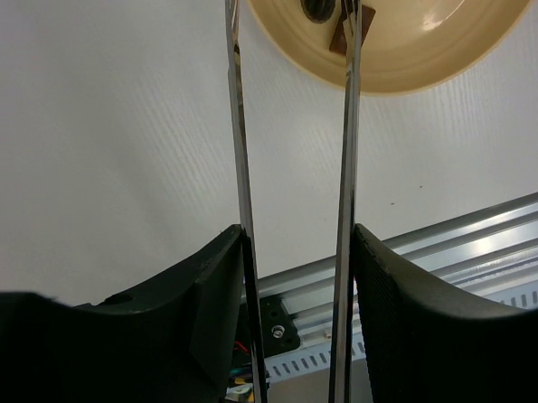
<question>Quick one: depth of the yellow plate near <440, 18>, in inches?</question>
<answer>9.7 inches</answer>
<question>gripper has to go left to reach the yellow plate near <440, 18>? Answer yes or no.</question>
<answer>no</answer>
